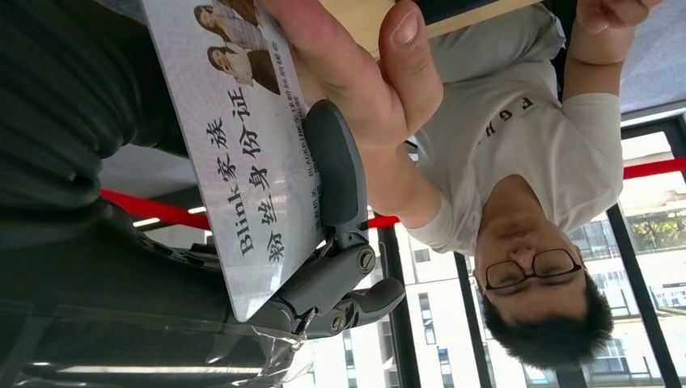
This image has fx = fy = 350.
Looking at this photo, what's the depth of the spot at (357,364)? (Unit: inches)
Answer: ~135.7 inches.
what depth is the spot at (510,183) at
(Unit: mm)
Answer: ~685 millimetres.
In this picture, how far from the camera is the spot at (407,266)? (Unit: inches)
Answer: ~140.6 inches.
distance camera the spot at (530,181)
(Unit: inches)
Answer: ~26.7 inches.
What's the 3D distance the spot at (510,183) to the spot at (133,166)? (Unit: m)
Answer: ~2.796 metres.
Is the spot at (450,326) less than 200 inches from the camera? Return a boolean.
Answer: True
